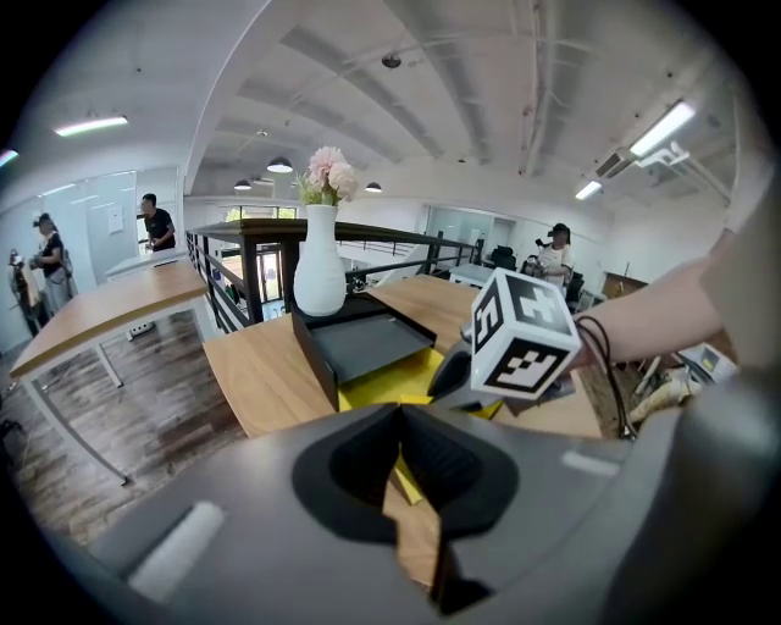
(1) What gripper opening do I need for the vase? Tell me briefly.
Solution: Close to 0.076m.
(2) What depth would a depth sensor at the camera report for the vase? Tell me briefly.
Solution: About 0.315m from the camera.
